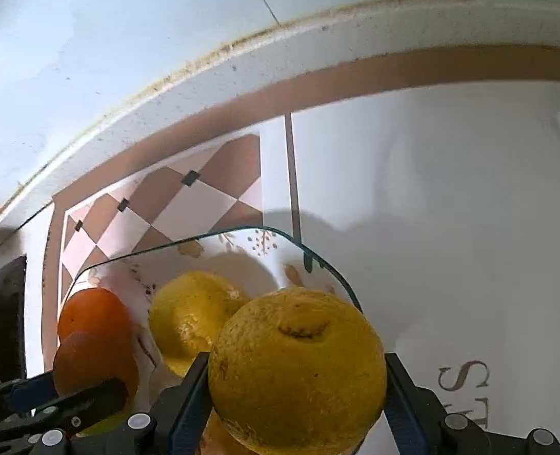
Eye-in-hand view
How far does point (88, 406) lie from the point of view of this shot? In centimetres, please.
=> 10.7 cm
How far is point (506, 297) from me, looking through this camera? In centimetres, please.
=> 13.2 cm
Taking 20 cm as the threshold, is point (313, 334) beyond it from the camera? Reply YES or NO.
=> NO
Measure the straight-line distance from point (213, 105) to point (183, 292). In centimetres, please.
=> 16.9 cm
